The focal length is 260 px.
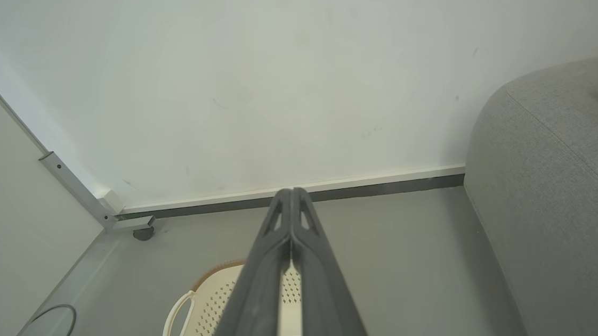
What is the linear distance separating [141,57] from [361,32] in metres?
0.495

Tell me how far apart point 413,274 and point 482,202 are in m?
0.198

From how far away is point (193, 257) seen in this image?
29.06 inches

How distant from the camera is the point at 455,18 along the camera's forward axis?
485 millimetres

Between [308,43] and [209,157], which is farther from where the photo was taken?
[209,157]

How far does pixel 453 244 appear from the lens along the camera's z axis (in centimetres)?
54.9

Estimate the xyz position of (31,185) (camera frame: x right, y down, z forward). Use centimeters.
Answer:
(-72.3, 4.5, 69.0)

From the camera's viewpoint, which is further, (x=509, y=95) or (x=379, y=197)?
(x=379, y=197)

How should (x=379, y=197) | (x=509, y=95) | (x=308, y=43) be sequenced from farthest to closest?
1. (x=379, y=197)
2. (x=308, y=43)
3. (x=509, y=95)

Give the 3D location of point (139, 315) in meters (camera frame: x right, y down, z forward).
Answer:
(-0.405, 0.375, 0.632)

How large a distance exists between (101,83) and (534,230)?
3.000 feet

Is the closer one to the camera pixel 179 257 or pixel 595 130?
pixel 595 130

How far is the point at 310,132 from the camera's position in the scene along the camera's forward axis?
65.9 cm

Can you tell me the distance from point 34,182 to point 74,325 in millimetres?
404

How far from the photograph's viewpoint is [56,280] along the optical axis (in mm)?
684

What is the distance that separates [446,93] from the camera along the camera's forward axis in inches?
21.86

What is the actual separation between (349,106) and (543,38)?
1.209ft

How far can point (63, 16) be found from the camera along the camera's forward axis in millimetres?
602

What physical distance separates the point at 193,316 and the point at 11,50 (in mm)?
823

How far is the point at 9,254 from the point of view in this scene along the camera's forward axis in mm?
609

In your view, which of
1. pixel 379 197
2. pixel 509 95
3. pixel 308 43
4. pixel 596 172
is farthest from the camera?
pixel 379 197

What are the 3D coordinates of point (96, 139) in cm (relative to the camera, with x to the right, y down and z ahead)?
(-60.5, -8.6, 78.7)

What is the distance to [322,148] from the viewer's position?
678 mm
